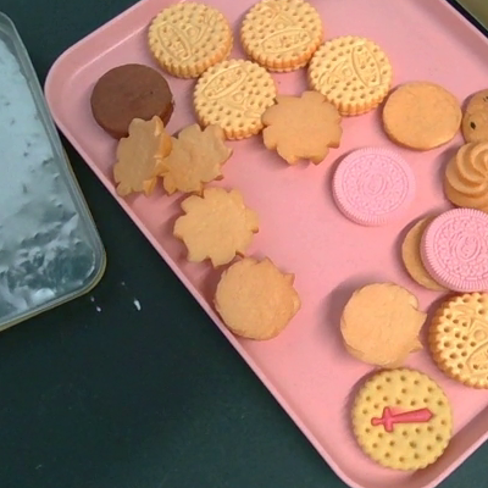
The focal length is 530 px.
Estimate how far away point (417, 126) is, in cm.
28.9
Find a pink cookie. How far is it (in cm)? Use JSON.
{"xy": [373, 182], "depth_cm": 28.2}
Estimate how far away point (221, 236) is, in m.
0.269
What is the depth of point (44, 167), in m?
0.292
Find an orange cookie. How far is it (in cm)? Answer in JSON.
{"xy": [380, 322], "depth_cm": 25.6}
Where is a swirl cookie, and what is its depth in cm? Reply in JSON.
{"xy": [484, 173], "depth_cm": 27.3}
